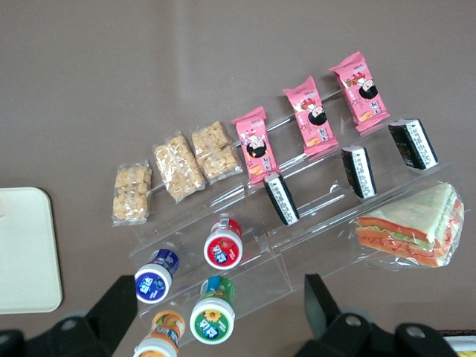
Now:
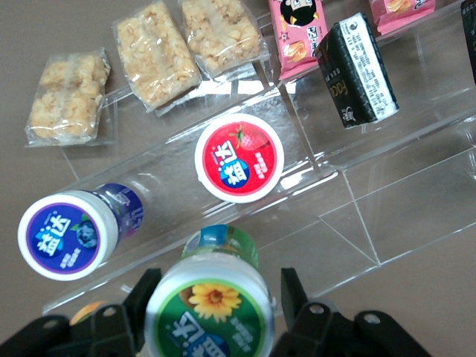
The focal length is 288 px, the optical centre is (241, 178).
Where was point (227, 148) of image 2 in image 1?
[217, 248]
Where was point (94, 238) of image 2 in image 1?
[163, 286]
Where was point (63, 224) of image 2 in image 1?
[150, 280]
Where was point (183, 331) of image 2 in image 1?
[202, 325]
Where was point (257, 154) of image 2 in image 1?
[230, 249]
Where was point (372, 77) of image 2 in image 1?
[284, 206]
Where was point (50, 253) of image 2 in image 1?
[145, 293]
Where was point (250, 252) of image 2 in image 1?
[229, 290]
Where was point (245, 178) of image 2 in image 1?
[225, 259]
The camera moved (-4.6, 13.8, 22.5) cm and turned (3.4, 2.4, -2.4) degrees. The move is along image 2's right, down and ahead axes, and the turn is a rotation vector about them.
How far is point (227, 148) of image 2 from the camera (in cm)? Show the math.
In image 1: (217, 248)
Lens distortion: small
Corrected for the turn = (217, 248) rotated by (-3.4, -2.4, 2.4) degrees = (201, 265)
Shift in y = 265 - 148 = 117 px
Pixels from centre = 265 - 178 = 87 px
Depth = (focal length · move down - pixels from centre · move ahead) / shift = (288 · 13.8 - 87 · 22.5) / 117 = (3974.4 - 1957.5) / 117 = 2016.9 / 117 = 17.2 cm
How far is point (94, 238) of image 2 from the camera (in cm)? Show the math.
In image 1: (163, 286)
Lens distortion: small
Corrected for the turn = (163, 286) rotated by (-3.4, -2.4, 2.4) degrees = (143, 304)
Shift in y = 304 - 238 = 66 px
Pixels from centre = 304 - 178 = 126 px
Depth = (focal length · move down - pixels from centre · move ahead) / shift = (288 · 13.8 - 126 · 22.5) / 66 = (3974.4 - 2835) / 66 = 1139.4 / 66 = 17.3 cm
